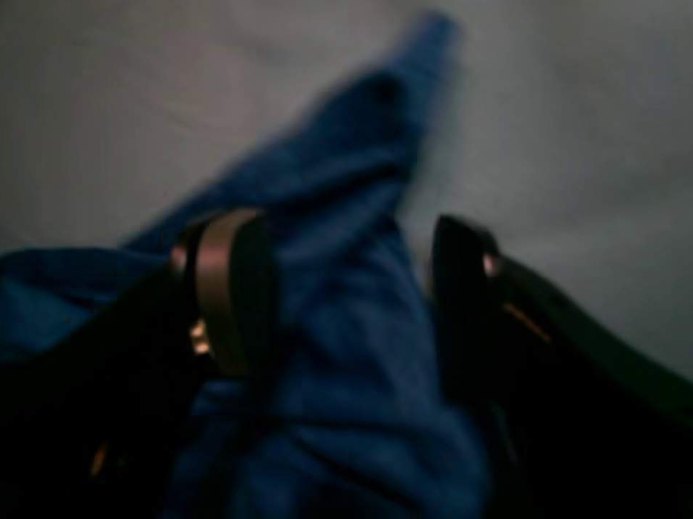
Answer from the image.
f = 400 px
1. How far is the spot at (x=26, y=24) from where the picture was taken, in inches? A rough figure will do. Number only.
15
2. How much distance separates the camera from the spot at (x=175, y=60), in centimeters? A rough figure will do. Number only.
25
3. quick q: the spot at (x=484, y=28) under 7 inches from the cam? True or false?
true
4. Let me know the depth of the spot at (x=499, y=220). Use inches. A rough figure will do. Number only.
5
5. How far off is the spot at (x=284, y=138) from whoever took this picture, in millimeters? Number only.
188
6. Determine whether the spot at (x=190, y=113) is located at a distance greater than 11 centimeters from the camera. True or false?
true
